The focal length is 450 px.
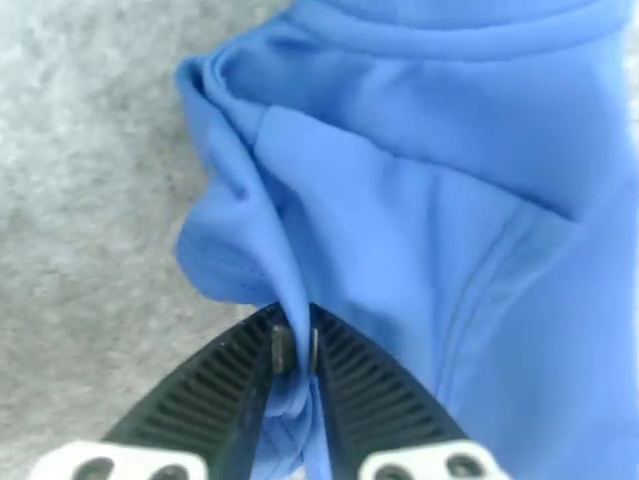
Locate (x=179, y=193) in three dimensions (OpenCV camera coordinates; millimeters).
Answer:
(-46, -14, 138)

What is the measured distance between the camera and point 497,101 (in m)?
0.128

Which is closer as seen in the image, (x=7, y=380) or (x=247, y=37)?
(x=247, y=37)

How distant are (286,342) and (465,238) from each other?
0.065m

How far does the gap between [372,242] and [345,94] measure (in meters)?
0.043

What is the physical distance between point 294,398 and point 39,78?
0.114m

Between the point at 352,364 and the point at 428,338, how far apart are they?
53 millimetres

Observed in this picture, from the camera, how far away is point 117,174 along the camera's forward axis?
13.5 centimetres

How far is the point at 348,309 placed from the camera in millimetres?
139

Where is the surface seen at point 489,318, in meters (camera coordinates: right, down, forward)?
(0.054, 0.026, 0.152)

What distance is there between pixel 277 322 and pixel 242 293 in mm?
21

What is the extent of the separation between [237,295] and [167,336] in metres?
0.037

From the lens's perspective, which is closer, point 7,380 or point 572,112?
point 572,112

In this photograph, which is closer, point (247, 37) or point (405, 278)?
point (247, 37)

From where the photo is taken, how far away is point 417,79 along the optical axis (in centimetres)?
12.5

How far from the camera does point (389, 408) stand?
0.090 m

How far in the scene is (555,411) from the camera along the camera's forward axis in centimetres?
16.7

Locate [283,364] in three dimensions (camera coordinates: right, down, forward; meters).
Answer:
(-0.013, 0.034, 0.122)

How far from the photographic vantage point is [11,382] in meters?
0.155

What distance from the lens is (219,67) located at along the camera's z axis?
0.119 m

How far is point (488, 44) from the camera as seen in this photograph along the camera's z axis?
122mm
